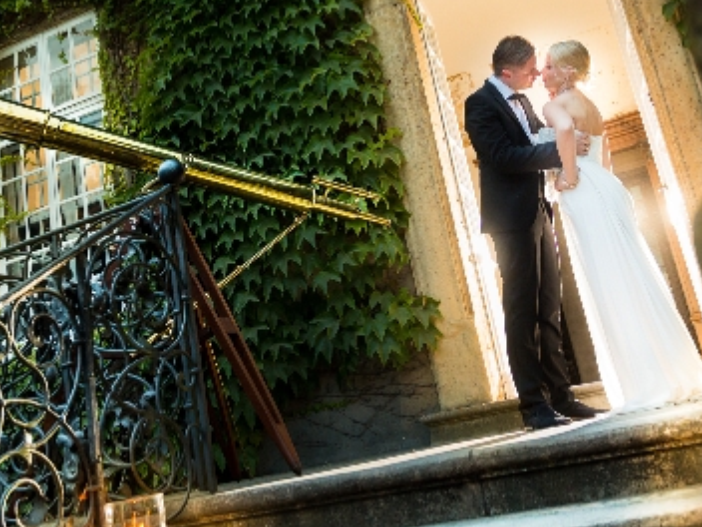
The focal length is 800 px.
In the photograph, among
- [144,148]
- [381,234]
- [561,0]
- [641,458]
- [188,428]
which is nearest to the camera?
[641,458]

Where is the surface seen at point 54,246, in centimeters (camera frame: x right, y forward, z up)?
(-158, 428, 9)

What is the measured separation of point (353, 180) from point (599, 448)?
9.09ft

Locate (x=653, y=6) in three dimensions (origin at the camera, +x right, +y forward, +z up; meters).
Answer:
(1.73, 4.53, 1.47)

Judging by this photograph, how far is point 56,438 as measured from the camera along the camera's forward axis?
110 inches

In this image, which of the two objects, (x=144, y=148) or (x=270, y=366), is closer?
(x=144, y=148)

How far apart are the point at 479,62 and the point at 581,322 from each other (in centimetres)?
325

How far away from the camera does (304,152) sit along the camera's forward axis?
16.1ft

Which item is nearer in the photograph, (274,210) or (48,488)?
(48,488)

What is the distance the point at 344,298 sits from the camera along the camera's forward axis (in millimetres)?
4707

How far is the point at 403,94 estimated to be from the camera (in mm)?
4952

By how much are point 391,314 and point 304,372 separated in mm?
623

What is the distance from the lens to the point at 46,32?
21.0 ft

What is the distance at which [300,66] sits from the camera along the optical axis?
511 centimetres

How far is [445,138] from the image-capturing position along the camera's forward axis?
5018 millimetres

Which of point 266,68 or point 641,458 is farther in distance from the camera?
point 266,68

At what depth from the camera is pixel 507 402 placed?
4315 mm

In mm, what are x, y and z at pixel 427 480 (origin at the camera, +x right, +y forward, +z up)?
(240, 2537, -676)

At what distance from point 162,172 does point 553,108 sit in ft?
5.97

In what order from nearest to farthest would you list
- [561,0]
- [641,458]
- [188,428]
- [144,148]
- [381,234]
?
[641,458] → [188,428] → [144,148] → [381,234] → [561,0]

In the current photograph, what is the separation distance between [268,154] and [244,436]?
5.61 feet

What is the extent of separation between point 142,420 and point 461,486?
3.94 feet

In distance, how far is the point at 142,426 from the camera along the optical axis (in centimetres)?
296
